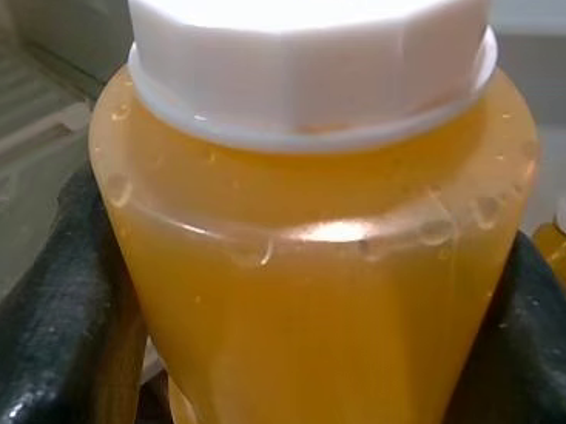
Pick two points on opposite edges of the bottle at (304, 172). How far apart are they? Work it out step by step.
Actual span ≈ 4.5 cm
Opposite edges: (96, 172), (532, 172)
Span in the image = 532 - 96 = 436 px
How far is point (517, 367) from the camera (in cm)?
6.0
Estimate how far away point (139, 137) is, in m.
0.065
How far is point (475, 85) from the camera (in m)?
0.062
